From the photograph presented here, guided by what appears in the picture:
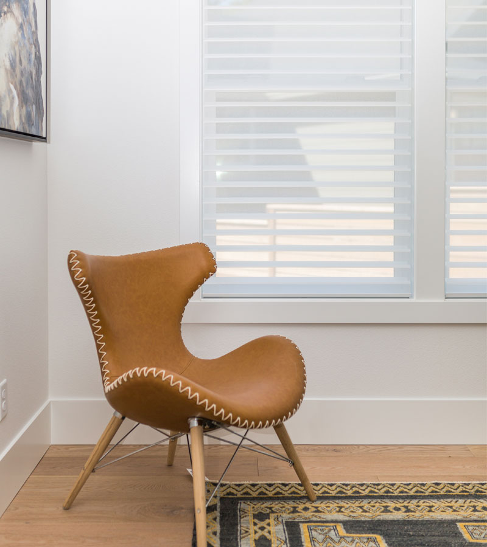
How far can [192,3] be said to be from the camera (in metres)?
2.23

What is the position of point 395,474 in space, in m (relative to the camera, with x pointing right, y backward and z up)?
(0.55, -2.08, -0.73)

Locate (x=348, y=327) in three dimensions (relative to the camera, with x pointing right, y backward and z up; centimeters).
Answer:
(43, -233, -22)

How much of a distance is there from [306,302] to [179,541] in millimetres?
1018

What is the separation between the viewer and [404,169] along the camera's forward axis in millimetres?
2299

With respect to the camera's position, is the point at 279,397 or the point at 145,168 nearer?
the point at 279,397

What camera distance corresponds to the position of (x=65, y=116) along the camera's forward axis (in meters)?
2.26

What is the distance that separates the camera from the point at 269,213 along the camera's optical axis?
7.63 feet

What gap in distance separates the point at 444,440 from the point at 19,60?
2.14 meters

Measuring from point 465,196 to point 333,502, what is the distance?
131 centimetres

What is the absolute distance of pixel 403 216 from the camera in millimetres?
2324

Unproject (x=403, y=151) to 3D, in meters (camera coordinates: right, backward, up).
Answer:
(0.65, -2.30, 0.49)

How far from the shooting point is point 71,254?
5.51 feet

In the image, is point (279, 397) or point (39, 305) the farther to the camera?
point (39, 305)

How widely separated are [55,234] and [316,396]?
125cm

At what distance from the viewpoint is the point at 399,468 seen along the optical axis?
2.13 m

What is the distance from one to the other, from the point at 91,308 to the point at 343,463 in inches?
44.6

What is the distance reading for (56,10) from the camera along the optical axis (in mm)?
2236

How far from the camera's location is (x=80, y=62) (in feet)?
7.37

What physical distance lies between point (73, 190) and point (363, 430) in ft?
5.02

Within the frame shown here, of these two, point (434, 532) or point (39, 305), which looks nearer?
point (434, 532)
